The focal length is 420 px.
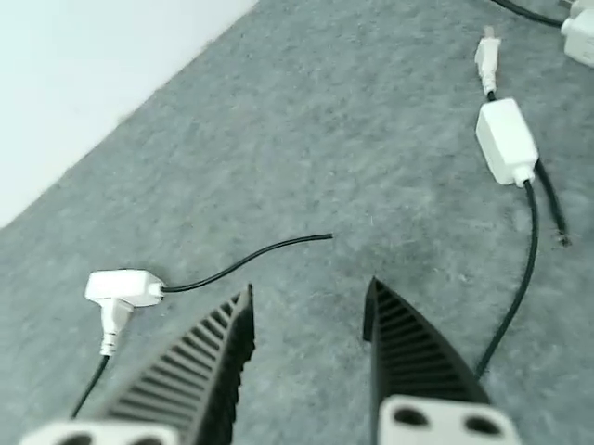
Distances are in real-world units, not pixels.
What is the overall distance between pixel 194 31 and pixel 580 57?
358 mm

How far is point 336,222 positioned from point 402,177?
5.6 cm

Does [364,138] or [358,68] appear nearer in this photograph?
[364,138]

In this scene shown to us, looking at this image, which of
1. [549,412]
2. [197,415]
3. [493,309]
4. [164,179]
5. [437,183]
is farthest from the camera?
[164,179]

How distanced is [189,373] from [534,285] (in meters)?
0.211

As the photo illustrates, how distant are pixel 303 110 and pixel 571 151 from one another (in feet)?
0.659

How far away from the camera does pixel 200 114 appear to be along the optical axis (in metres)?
0.409

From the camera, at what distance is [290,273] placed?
290mm

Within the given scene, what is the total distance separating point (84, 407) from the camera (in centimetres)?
29.6

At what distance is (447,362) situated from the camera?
88 mm

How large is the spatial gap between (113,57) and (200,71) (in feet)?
0.276

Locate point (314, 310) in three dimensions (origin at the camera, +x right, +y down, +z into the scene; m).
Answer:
(0.012, 0.056, 0.271)

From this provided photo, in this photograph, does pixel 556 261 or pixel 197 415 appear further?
pixel 556 261

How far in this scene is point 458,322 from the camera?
237 millimetres

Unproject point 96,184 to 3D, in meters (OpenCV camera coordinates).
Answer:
(-0.196, -0.039, 0.414)

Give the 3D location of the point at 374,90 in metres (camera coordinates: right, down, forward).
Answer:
(0.065, -0.109, 0.345)

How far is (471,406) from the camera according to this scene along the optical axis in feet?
0.244

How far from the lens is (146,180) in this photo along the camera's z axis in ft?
1.282

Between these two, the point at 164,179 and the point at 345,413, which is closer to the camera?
the point at 345,413

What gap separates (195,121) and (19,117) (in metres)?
0.157

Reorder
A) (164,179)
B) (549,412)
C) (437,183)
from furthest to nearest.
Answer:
1. (164,179)
2. (437,183)
3. (549,412)

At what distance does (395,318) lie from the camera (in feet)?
0.343

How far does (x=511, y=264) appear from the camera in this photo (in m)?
0.242
